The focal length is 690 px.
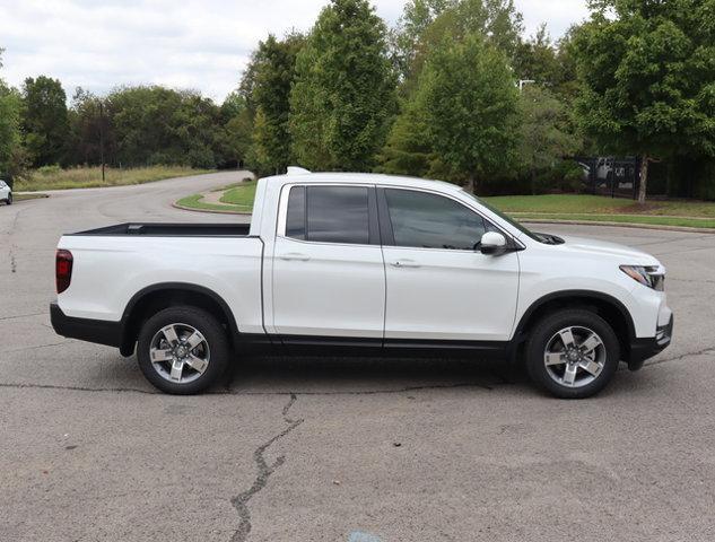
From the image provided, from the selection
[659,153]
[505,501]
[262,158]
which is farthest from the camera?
[262,158]

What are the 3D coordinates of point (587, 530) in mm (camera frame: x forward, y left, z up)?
(3516, -1171, -1317)

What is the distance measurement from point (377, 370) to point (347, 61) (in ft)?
78.1

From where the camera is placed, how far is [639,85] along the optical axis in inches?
910

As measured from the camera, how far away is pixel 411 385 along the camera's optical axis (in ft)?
19.4

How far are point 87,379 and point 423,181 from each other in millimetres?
3403

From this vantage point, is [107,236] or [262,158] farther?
[262,158]

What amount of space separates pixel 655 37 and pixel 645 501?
2168 cm

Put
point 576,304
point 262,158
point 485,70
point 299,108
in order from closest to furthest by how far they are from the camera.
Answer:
point 576,304
point 485,70
point 299,108
point 262,158

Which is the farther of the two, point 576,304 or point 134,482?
point 576,304

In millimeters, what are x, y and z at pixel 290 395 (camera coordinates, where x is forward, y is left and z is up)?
(5648, 544, -1019)

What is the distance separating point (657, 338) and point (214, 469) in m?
3.58

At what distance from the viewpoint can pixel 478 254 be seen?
5461 mm

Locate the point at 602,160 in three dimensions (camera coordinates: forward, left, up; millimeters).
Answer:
(35188, -12462, 5599)

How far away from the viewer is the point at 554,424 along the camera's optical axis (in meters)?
4.99

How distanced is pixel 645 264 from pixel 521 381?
143cm

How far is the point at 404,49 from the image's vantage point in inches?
2559

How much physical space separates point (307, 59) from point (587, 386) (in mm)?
30026

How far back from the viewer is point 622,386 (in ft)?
19.3

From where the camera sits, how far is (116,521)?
11.9 feet

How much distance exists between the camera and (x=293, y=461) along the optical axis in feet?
14.3

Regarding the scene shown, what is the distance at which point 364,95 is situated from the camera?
2900 centimetres

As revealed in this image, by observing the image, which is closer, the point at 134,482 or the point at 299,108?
the point at 134,482
